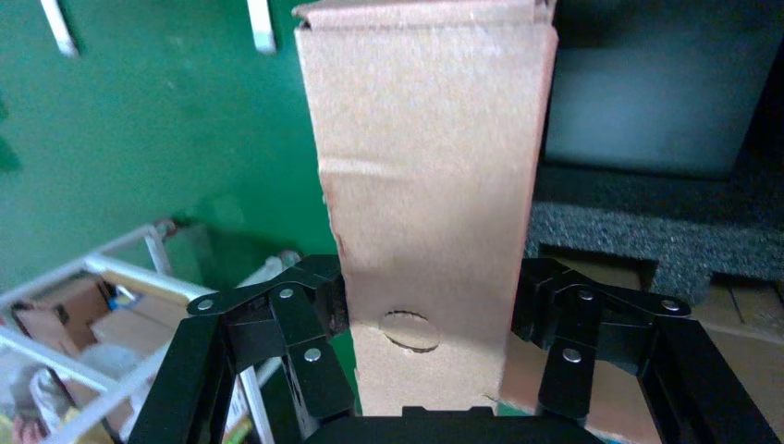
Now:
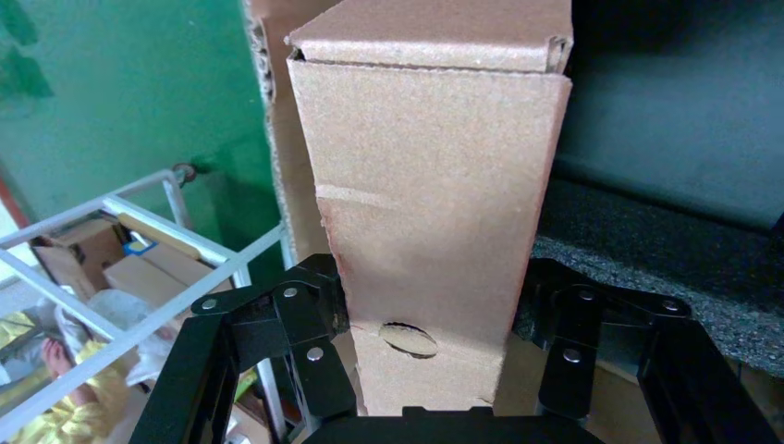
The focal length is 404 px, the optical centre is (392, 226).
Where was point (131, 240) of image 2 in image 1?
[117, 295]
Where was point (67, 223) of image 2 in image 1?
[48, 284]
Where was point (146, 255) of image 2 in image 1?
[133, 308]
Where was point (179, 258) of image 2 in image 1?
[168, 307]
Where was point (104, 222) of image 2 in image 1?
[86, 281]
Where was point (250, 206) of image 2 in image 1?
[231, 252]
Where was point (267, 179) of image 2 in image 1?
[249, 228]
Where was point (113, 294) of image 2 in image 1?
[101, 348]
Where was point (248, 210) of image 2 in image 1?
[230, 256]
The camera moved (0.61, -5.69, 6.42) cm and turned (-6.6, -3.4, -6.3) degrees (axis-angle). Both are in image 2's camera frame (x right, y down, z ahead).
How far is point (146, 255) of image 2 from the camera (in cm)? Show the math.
In image 1: (133, 308)
Lens distortion: small
Corrected for the turn = (133, 308) rotated by (6.6, 3.4, 6.3) degrees = (164, 232)
Parallax in y = 232 − 255 = -23 px
Pixels from centre = 232 − 226 = 6 px
Depth = (focal length × move down − pixels from centre × move ahead) ÷ parallax = (404 × (-5.69) − 6 × 6.42) ÷ (-23) = (-2298.76 − 38.52) ÷ (-23) = -2337.28 ÷ (-23) = 101.6 cm
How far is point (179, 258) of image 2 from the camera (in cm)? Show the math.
In image 1: (168, 307)
Lens distortion: small
Corrected for the turn = (168, 307) rotated by (6.6, 3.4, 6.3) degrees = (196, 235)
Parallax in y = 235 − 258 = -23 px
Pixels from centre = 235 − 226 = 9 px
Depth = (focal length × move down − pixels from centre × move ahead) ÷ parallax = (404 × (-5.69) − 9 × 6.42) ÷ (-23) = (-2298.76 − 57.78) ÷ (-23) = -2356.54 ÷ (-23) = 102.5 cm
